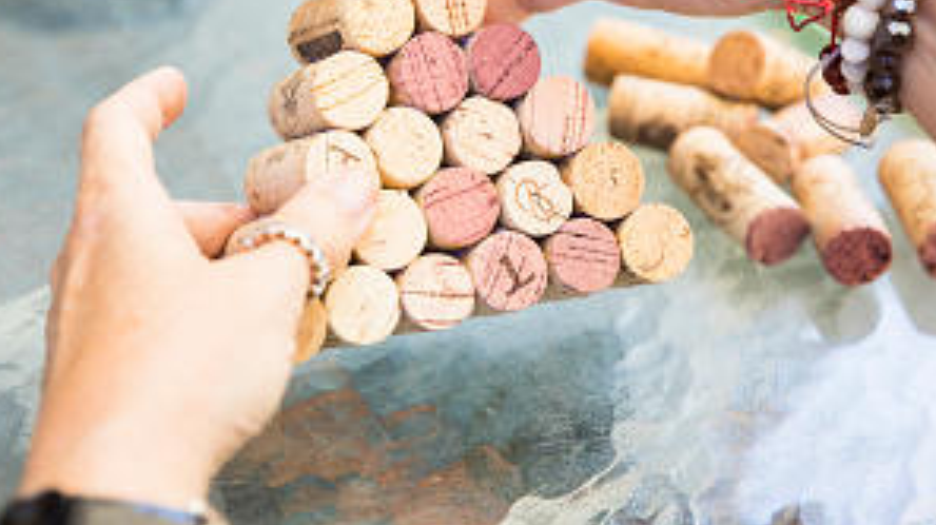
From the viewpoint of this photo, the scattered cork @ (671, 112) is 75.5 cm away.
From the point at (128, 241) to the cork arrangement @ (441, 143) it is 9.9 cm.
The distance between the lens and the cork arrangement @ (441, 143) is 63.7 cm.
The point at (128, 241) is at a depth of 58.1 cm.
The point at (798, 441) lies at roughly 66.1 cm from the camera.
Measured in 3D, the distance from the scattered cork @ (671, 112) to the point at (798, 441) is 13.4 cm.
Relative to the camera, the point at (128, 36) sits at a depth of 79.1 cm.
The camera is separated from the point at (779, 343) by 69.4 cm.
